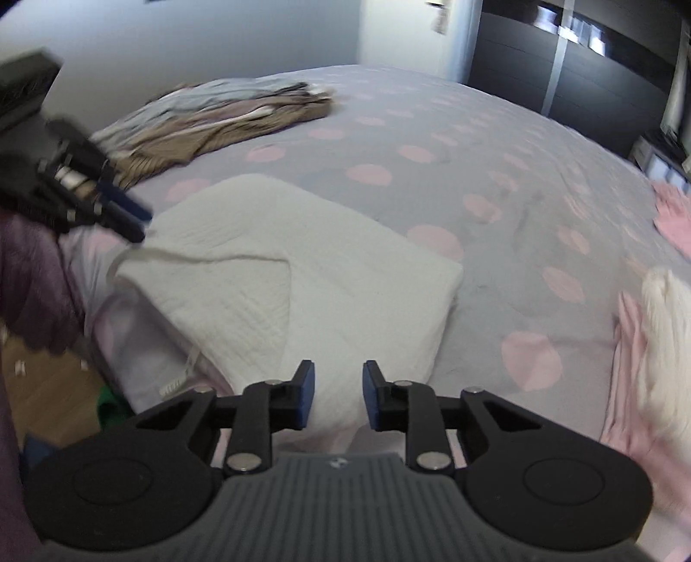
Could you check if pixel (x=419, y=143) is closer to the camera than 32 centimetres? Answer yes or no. No.
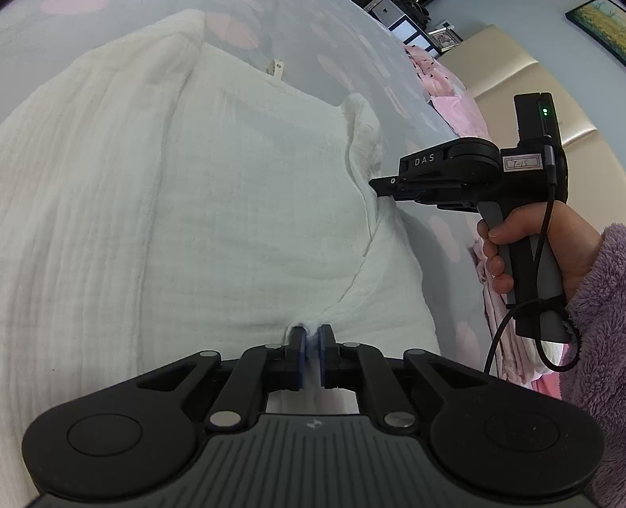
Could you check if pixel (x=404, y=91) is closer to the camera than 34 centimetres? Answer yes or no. No.
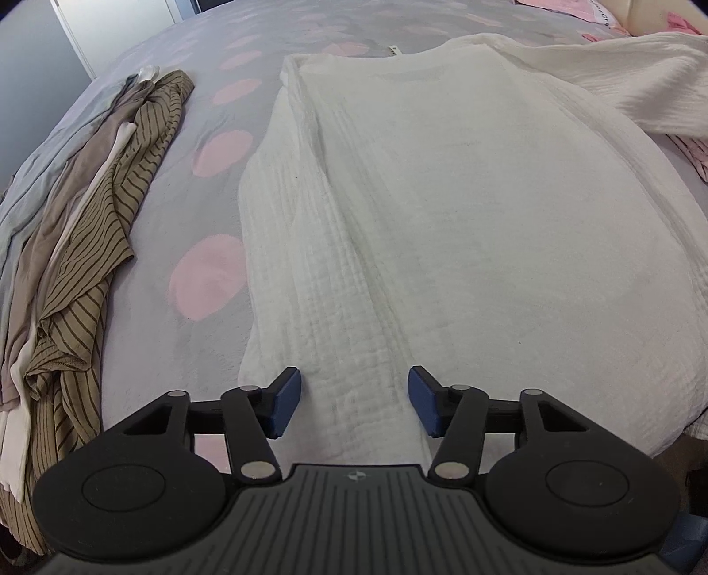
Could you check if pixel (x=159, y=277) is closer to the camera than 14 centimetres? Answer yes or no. No.
